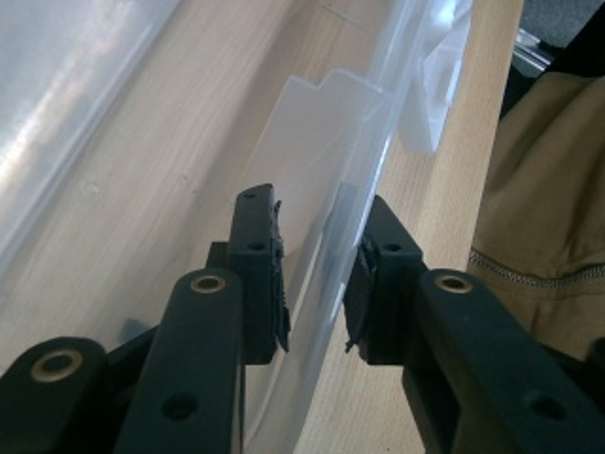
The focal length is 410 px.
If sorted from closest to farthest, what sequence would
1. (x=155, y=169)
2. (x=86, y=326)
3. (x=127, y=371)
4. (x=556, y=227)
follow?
(x=127, y=371)
(x=86, y=326)
(x=155, y=169)
(x=556, y=227)

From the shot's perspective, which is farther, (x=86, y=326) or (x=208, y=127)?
(x=208, y=127)

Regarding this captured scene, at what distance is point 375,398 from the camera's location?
175 mm

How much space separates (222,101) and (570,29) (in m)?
1.48

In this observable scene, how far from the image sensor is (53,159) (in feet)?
0.52

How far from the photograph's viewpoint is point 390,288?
3.23 inches

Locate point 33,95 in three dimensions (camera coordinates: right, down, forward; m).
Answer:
(-0.111, -0.054, 0.161)

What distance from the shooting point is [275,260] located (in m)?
0.08

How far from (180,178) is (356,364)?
10.9 cm

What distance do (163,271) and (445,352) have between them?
0.408ft

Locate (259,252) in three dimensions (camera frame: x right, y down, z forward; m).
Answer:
(-0.008, 0.005, 0.080)

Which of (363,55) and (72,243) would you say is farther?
(363,55)

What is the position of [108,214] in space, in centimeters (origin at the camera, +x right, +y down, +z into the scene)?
(-7.8, -0.5, 16.0)

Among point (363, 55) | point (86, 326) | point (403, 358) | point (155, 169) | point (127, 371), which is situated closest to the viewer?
point (127, 371)

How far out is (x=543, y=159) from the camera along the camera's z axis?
268mm

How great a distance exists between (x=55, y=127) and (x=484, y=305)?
168mm

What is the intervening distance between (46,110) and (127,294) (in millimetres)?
83

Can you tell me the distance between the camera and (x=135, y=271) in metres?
0.16

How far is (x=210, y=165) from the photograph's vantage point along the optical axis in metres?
0.18

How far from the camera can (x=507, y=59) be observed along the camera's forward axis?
0.816ft

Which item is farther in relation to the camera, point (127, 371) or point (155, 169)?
point (155, 169)

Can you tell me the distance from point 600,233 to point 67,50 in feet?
0.85

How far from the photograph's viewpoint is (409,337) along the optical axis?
0.08 metres
